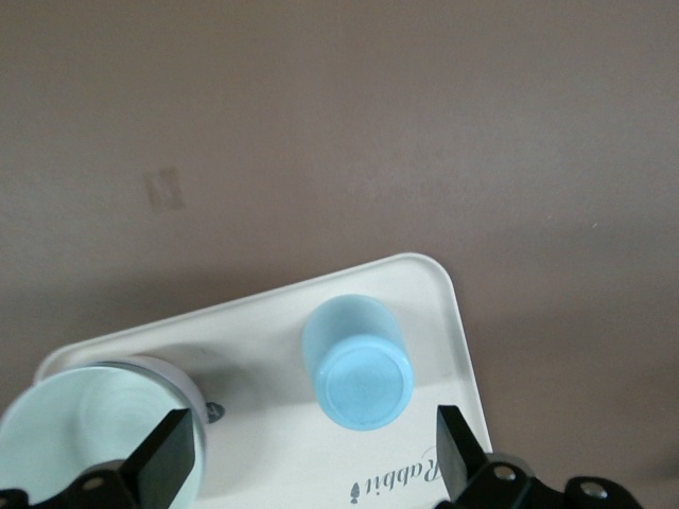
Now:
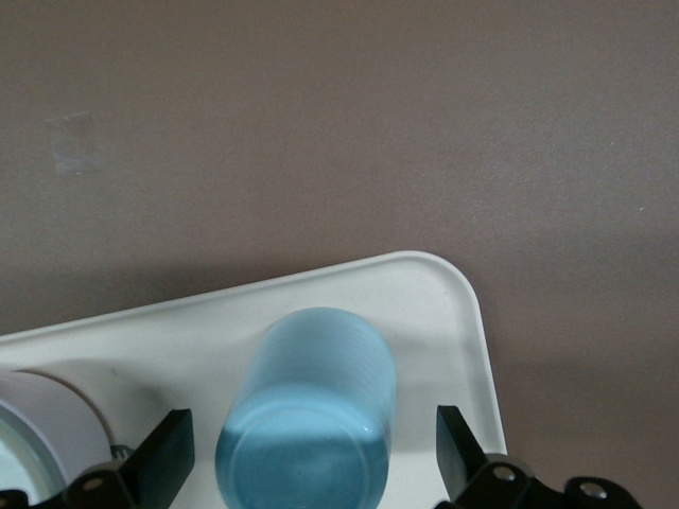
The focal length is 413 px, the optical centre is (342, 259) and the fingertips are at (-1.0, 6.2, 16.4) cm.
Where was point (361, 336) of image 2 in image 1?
[379, 309]
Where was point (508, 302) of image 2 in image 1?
[471, 283]
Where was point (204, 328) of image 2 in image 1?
[267, 314]
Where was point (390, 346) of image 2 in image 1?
[396, 315]
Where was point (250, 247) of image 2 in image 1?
[297, 257]
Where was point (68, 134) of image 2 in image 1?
[160, 181]
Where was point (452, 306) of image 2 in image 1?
[435, 288]
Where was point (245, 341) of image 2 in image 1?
[297, 322]
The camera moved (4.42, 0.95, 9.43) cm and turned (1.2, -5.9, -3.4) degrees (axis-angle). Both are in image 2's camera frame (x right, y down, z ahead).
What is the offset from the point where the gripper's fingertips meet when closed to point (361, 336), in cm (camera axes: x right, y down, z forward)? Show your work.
Match in image 1: (379, 309)
Lens distortion: small
Without the rotation = (379, 309) rotated by (-1.2, 5.9, 3.4) degrees = (419, 322)
Parallax in x = 419 − 361 = 58 px
Pixels from centre = 419 − 342 = 77 px
Depth = (focal length × move right − pixels from centre × move ahead) ÷ parallax = (413 × 4.42 − 77 × 9.43) ÷ 58 = (1825.46 − 726.11) ÷ 58 = 1099.35 ÷ 58 = 19.0 cm
Right of the camera = (x − centre x) × depth ÷ focal length = (361 − 342) × 19.0 ÷ 413 = 0.9 cm
Down from the camera = (y − centre y) × depth ÷ focal length = (336 − 259) × 19.0 ÷ 413 = 3.5 cm
From the fingertips = (right, down, depth) − fingertips = (0.9, 3.5, 19.0) − (-1.0, 6.2, 16.4) = (1.9, -2.7, 2.6) cm
Between the fingers? no
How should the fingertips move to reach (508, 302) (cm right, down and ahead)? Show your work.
Match in image 1: (471, 283)
Lens distortion: small, but there's too little parallax to triangulate reliably
Depth ≈ 20.6 cm
Right of the camera = (x − centre x) × depth ÷ focal length = (508 − 342) × 20.6 ÷ 413 = 8.3 cm
Down from the camera = (y − centre y) × depth ÷ focal length = (302 − 259) × 20.6 ÷ 413 = 2.1 cm
From the fingertips = (right, down, depth) − fingertips = (8.3, 2.1, 20.6) − (-1.0, 6.2, 16.4) = (9.3, -4.1, 4.2) cm
Between the fingers? no
